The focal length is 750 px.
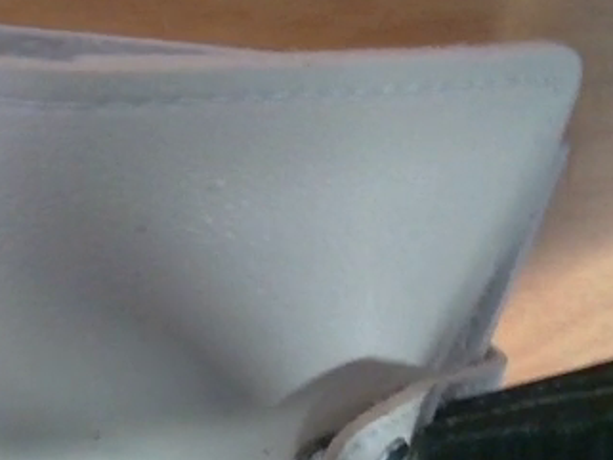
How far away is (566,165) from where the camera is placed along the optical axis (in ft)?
0.404

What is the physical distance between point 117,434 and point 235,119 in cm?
4.0

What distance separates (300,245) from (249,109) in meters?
0.017

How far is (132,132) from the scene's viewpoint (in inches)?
2.85

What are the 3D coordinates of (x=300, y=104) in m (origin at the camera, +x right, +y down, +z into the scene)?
(-0.001, -0.013, 0.079)

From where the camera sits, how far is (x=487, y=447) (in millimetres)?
93

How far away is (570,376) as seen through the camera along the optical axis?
0.099m

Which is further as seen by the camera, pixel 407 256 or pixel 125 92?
pixel 407 256

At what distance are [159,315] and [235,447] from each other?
0.95 inches

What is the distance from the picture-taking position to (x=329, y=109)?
81 millimetres

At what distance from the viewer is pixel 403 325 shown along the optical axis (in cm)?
9.8

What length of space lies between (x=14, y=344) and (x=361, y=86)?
0.151ft

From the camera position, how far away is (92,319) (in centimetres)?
7.8

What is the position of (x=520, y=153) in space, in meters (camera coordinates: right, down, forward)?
(0.026, -0.009, 0.098)

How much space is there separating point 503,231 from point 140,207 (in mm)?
49

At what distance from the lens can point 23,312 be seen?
0.075 metres

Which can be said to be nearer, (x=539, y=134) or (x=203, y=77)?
(x=203, y=77)

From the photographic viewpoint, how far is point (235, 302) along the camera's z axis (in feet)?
0.279

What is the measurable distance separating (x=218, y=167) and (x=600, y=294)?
92 millimetres

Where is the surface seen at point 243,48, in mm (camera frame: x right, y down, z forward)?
(-7, -20, 86)

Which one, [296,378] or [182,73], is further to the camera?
[296,378]
